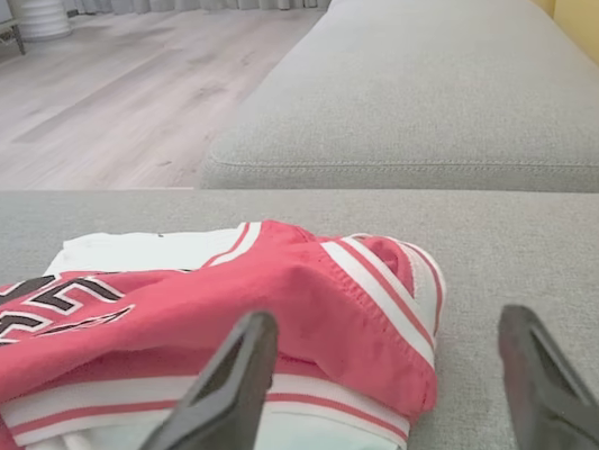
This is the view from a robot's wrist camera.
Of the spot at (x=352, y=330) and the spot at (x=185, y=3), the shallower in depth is the spot at (x=352, y=330).
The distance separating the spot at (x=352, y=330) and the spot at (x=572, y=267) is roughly 180 millimeters.
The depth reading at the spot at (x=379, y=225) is 391 millimeters.
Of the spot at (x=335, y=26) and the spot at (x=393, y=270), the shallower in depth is the spot at (x=393, y=270).
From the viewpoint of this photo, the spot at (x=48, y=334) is 225 millimeters away.
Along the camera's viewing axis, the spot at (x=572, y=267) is 318 millimeters out.
